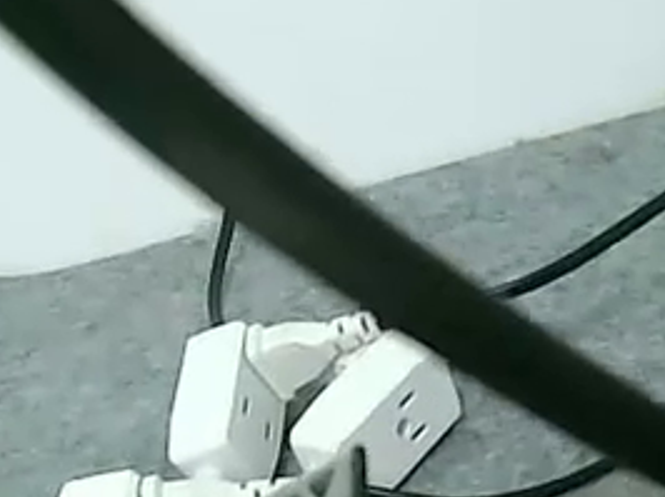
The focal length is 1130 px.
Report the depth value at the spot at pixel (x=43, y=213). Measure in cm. Depth: 46.7 cm.
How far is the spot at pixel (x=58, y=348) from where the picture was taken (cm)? The depth is 42.5 cm.
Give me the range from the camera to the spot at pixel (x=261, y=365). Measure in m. I'd say 0.337 m.
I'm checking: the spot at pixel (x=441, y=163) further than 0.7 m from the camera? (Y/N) N
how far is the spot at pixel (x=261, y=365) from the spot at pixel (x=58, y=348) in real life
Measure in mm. Best guess: 117 mm.
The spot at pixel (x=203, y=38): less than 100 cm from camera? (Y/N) Y
